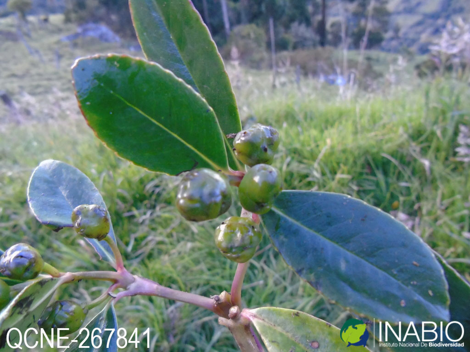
The distance of the glossy green leaf at (358, 256) from pixel (397, 248) is about 0.5 inches.
Between the leaf midrib at (350, 252) and the cluster of green fruit at (251, 193), the lens is nearest to the cluster of green fruit.
The glossy green leaf at (358, 256) lies at roughly 5.4 inches from the camera.
The distance from the green fruit at (203, 195) to the leaf midrib at (350, 252) is 2.3 inches.
The estimated depth of the green fruit at (203, 195) from the camera is 4.2 inches.
The estimated depth of pixel (398, 297) from the camera is 5.1 inches.
